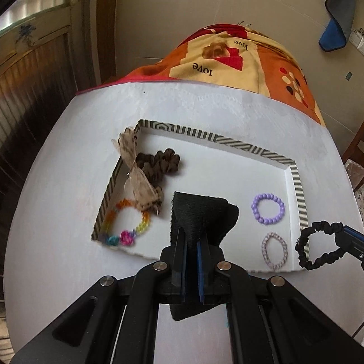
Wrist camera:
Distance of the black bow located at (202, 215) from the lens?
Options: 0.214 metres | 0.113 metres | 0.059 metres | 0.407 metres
0.113 metres
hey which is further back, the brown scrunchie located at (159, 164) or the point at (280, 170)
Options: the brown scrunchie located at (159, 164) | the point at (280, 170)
the point at (280, 170)
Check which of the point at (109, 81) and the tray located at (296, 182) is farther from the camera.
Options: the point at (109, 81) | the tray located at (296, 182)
the point at (109, 81)
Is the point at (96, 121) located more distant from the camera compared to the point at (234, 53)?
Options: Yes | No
No
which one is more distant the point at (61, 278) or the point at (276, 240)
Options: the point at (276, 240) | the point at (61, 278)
the point at (276, 240)
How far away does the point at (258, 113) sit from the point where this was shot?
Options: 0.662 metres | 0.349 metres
0.349 metres
